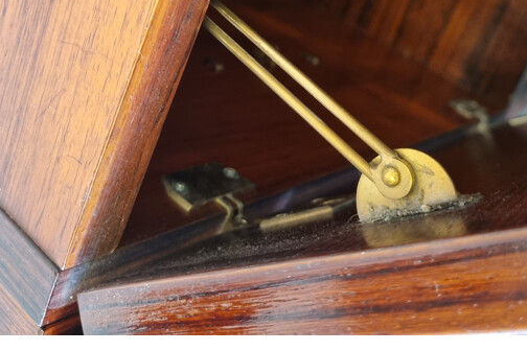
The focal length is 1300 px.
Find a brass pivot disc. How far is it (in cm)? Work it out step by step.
Pixel: (413, 191)
Edge pixels: (357, 202), (448, 176)
Size in the image = √((448 − 357)² + (202 − 176)²) = 95 px
Actual size ≈ 3.0 cm
Depth = focal length × actual size / size in the image = 1300 × 3.0 / 95 = 41.1 cm
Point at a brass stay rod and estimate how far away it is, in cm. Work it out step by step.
Pixel: (303, 85)
Edge pixels: (211, 5), (393, 158)
Size in the image = √((393 − 211)² + (158 − 5)²) = 238 px
Actual size ≈ 8.0 cm
Depth = focal length × actual size / size in the image = 1300 × 8.0 / 238 = 43.7 cm
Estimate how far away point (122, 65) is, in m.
0.400
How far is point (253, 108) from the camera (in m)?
0.558
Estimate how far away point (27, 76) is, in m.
0.431
